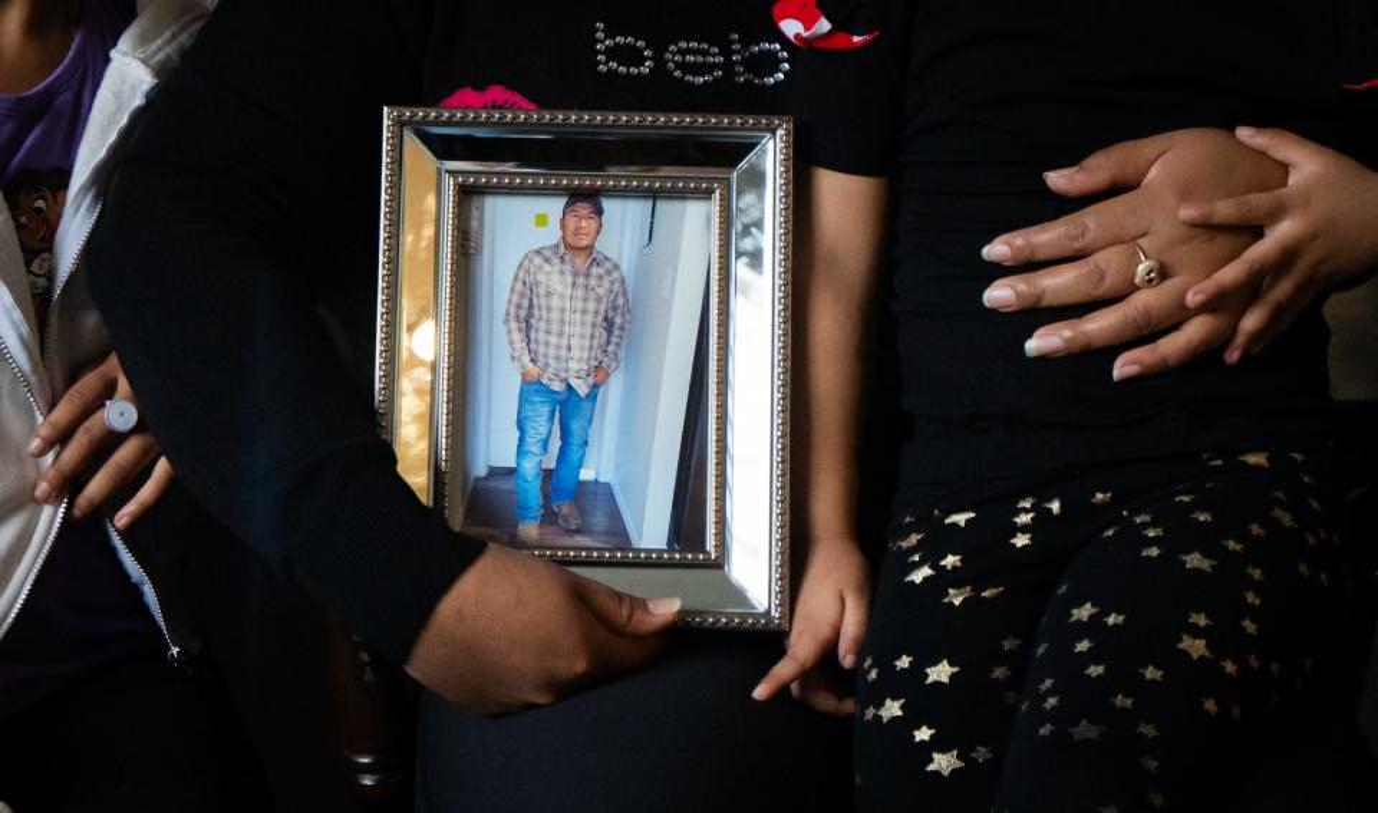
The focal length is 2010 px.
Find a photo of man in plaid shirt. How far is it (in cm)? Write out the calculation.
Pixel: (563, 356)
Edge pixels: (537, 543), (583, 196)
Span in the image = sqrt((583 - 537)**2 + (543 - 196)**2) = 350 px
True span ~ 16.7 cm
Depth = focal length * true span / span in the image = 2010 * 16.7 / 350 = 95.9 cm
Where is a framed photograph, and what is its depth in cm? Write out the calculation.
Pixel: (596, 341)
Edge pixels: (493, 112), (721, 625)
Span in the image = sqrt((721 - 493)**2 + (625 - 112)**2) = 561 px
True span ~ 26.7 cm
Depth = focal length * true span / span in the image = 2010 * 26.7 / 561 = 95.7 cm
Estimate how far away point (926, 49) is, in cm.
101.3
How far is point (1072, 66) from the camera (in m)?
0.98
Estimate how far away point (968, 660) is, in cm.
90.4
